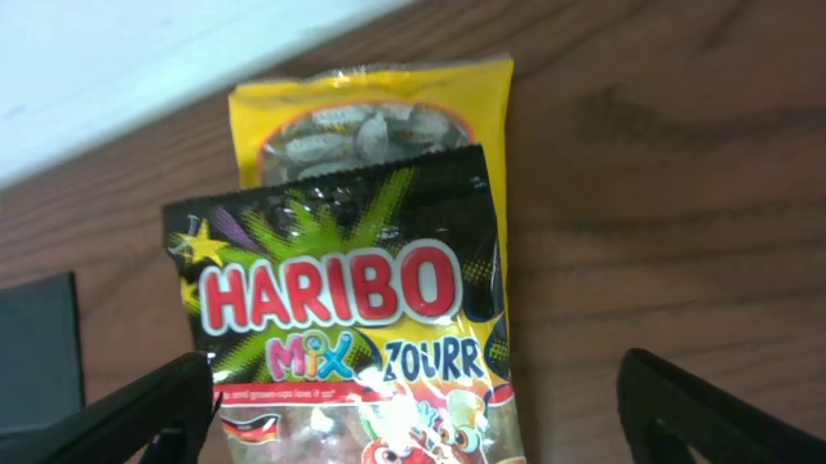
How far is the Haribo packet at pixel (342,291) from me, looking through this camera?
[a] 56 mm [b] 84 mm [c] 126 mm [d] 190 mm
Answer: [c] 126 mm
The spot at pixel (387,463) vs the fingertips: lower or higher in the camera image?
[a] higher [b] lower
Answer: [b] lower
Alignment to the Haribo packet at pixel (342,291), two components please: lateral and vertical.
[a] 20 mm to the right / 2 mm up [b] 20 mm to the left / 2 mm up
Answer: [b] 20 mm to the left / 2 mm up
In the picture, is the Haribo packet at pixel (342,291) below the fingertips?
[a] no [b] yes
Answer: [a] no
